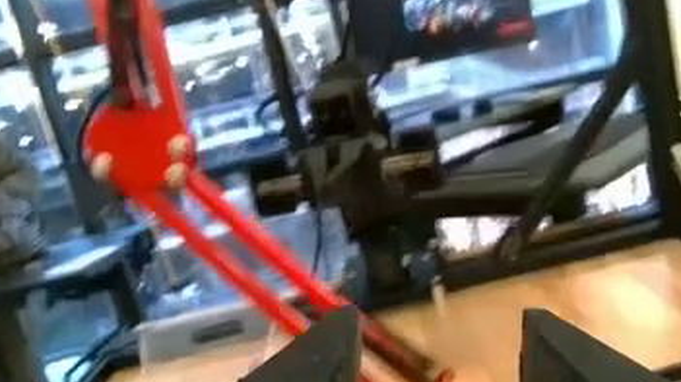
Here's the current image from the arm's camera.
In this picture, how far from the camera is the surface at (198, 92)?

330.2 centimetres

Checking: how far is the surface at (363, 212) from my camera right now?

73.0 centimetres

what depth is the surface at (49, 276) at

195.4 centimetres

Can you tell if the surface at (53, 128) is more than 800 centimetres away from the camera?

No

